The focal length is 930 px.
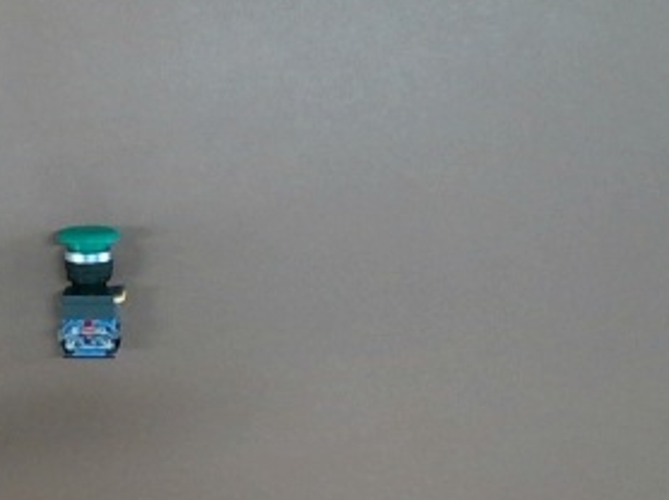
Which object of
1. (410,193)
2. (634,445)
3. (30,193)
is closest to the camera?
(30,193)

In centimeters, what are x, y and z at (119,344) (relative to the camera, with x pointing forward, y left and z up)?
(58.5, 13.9, -6.1)

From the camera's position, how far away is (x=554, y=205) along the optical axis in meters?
0.617

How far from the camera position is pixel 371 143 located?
0.592m

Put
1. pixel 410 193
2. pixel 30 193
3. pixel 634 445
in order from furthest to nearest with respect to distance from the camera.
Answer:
pixel 634 445 → pixel 410 193 → pixel 30 193

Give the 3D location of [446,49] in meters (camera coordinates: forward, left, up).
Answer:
(0.592, -0.066, 0.121)

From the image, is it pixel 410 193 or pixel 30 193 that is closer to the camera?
pixel 30 193

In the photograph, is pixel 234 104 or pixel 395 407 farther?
pixel 395 407

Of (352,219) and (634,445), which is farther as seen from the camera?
(634,445)

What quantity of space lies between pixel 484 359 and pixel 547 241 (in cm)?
8.5

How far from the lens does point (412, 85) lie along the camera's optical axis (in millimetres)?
591

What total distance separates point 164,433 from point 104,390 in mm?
49

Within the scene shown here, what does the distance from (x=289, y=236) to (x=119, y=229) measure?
0.108 m

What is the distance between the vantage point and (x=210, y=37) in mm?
568

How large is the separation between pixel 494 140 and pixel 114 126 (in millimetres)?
236

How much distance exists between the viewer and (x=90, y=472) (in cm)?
59.4

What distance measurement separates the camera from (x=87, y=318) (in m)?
0.550

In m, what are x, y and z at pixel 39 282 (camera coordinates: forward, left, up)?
(0.572, 0.187, -0.020)

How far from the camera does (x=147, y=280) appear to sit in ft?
1.911

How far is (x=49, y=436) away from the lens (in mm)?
586

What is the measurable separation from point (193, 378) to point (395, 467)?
0.487 ft

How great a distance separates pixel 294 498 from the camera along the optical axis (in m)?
0.618

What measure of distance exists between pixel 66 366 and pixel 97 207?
0.105m
